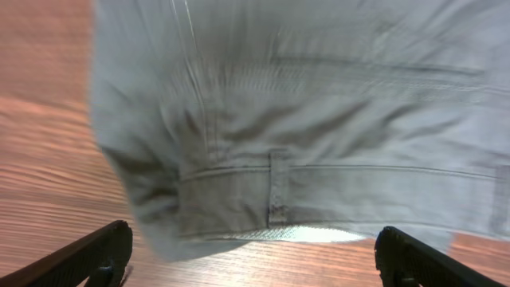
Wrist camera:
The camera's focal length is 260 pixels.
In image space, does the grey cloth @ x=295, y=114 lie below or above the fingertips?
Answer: Above
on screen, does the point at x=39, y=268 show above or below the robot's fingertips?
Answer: Below
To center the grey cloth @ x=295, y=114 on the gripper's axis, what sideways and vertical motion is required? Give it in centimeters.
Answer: Right 2.9 centimetres and up 0.8 centimetres
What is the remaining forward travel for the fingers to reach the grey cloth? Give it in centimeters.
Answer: 11.1 centimetres
